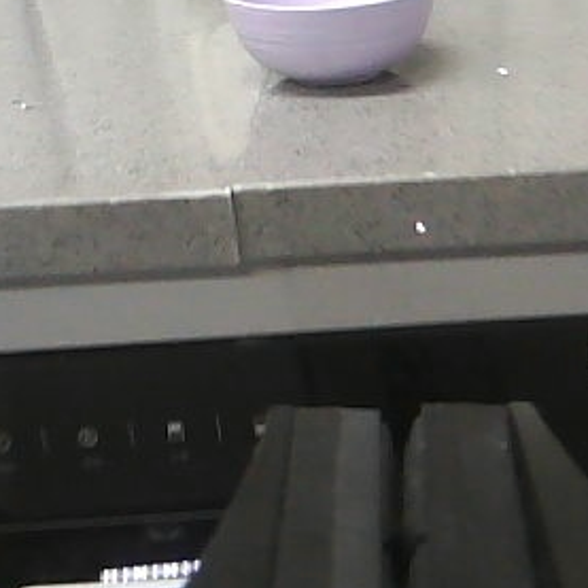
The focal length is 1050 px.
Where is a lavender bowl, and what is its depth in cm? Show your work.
Pixel: (330, 24)
Edges: (232, 23), (425, 23)
Size in pixels = 425 - 232 = 193 px
Real size ≈ 11.6 cm
Depth = focal length · real size / size in pixels = 1050 · 11.6 / 193 = 63.1 cm
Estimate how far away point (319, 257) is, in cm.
52.9
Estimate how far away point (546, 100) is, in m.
0.606
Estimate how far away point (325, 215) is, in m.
0.516
